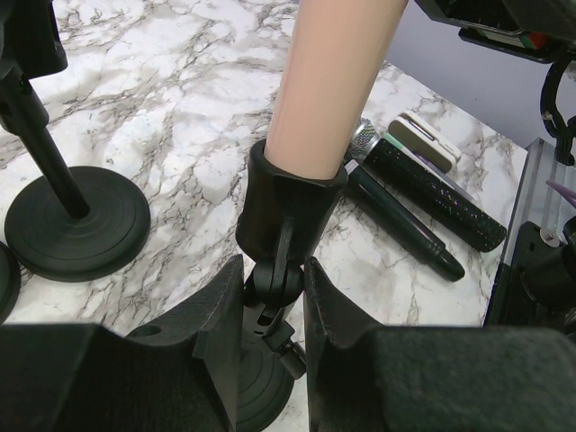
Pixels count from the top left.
The estimated depth of the spot at pixel <407, 410> from the camera is 3.0 cm.
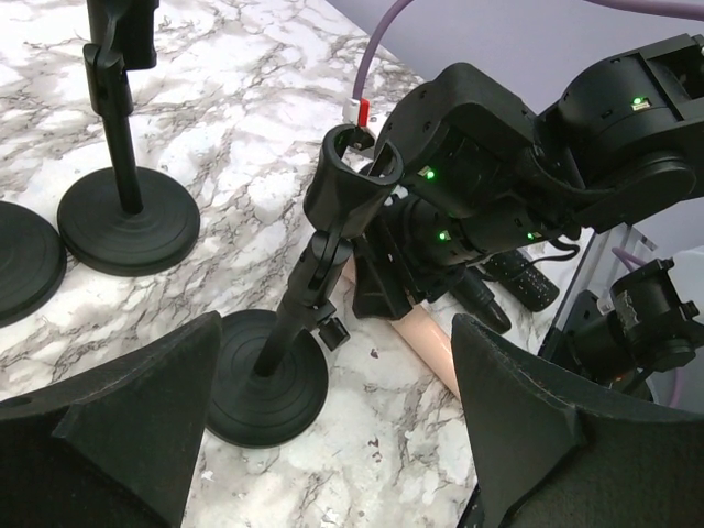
The estimated depth of the spot at pixel <275, 221> from the camera is 44.3 cm.
